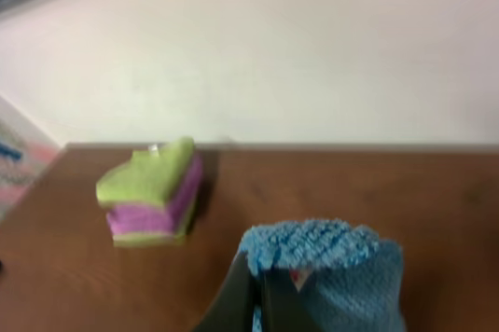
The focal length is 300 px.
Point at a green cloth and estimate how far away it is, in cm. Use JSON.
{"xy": [142, 182], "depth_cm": 52.5}
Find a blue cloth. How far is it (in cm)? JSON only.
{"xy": [316, 246], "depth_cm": 8.6}
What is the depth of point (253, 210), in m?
0.522
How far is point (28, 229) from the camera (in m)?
0.721
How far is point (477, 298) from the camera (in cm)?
33.2
